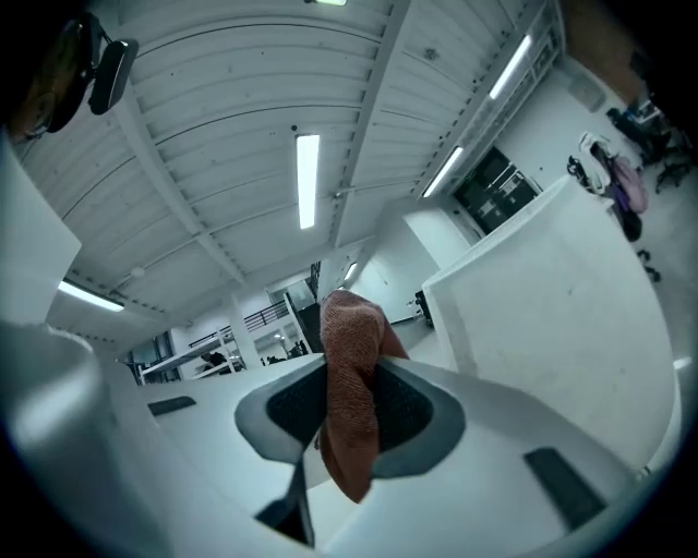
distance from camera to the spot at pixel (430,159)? Roughly 265.5 cm.
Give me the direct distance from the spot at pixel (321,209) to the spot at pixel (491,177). Roughly 427.0 cm.
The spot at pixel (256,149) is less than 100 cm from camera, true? No.
